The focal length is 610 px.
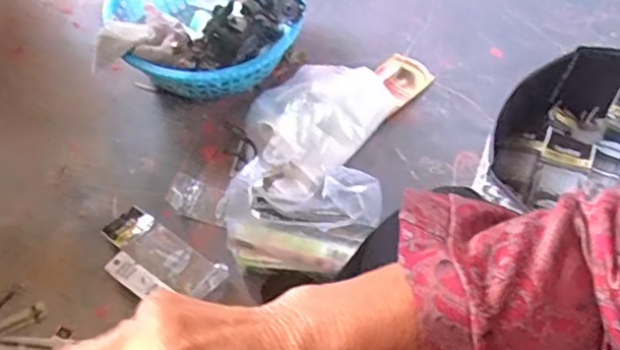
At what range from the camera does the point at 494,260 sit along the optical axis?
1.019 feet

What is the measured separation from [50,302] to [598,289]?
74.4 cm

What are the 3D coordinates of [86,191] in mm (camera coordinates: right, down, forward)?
(-351, 26, 957)

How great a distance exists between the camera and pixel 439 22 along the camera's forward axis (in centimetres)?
115.6

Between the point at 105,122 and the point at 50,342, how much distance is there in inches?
15.42

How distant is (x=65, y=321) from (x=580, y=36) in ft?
3.332

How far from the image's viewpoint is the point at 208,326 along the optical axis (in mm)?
256

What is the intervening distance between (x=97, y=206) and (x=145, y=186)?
7.8 centimetres

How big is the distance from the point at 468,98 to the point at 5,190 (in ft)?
2.533

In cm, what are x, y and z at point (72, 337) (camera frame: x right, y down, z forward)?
(-31.6, 21.6, 81.1)

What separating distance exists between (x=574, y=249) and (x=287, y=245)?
54.1cm

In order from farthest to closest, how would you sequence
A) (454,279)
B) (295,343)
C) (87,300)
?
(87,300) → (454,279) → (295,343)

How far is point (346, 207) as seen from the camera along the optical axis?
29.60 inches

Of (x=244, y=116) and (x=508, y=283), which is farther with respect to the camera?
(x=244, y=116)

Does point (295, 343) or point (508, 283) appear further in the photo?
point (508, 283)

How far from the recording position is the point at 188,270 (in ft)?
2.810

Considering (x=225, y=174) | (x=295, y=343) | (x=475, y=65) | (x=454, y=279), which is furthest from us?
(x=475, y=65)

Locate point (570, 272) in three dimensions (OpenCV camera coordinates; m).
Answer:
(0.132, 0.049, 0.308)

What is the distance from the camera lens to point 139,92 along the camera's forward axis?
1.066 metres

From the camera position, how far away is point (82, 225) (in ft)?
2.990

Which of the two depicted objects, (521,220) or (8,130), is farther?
(8,130)

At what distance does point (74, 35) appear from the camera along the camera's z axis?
116.8 centimetres

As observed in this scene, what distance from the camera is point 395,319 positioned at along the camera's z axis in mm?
290
